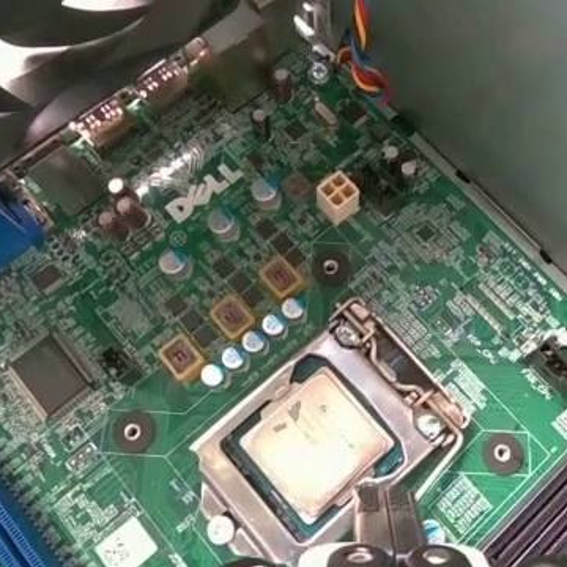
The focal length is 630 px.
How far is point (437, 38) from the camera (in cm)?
17.5
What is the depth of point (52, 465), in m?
0.174
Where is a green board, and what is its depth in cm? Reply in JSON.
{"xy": [446, 276], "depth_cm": 19.6}
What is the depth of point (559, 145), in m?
0.165
